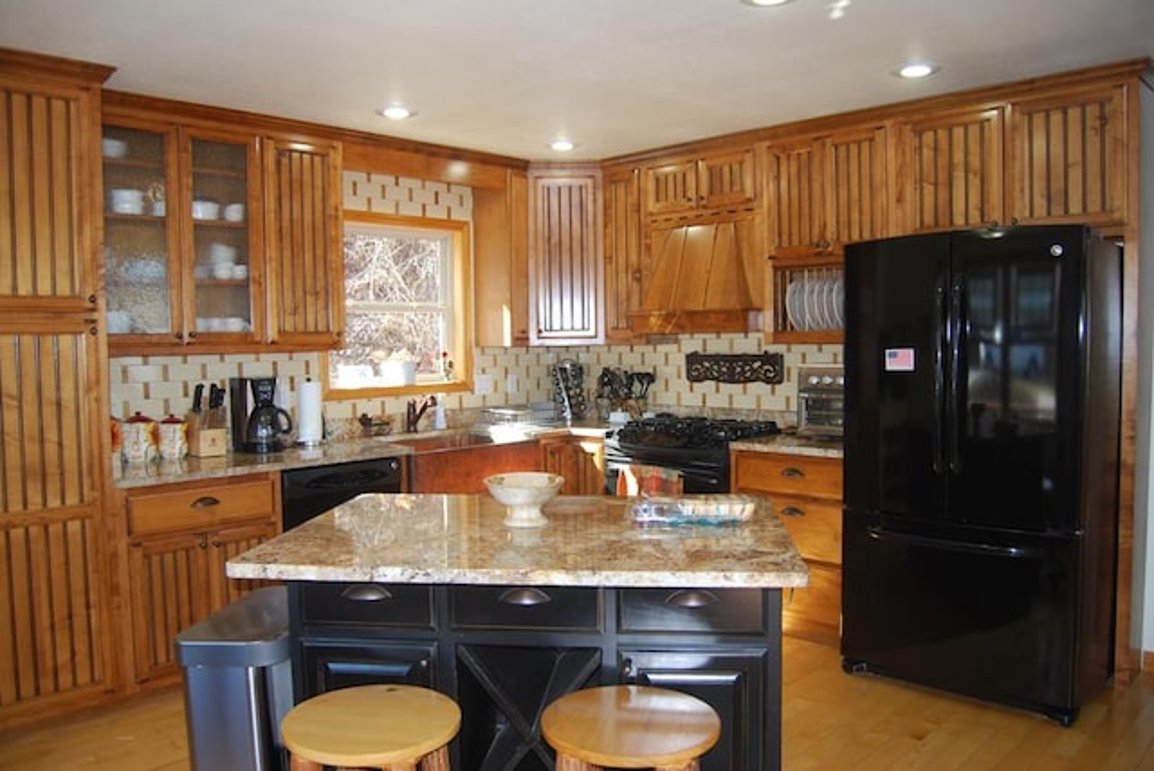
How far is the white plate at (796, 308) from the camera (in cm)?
476.6
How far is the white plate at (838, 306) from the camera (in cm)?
461.3
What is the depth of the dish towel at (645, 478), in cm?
480.9
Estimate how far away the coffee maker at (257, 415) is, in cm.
442.6
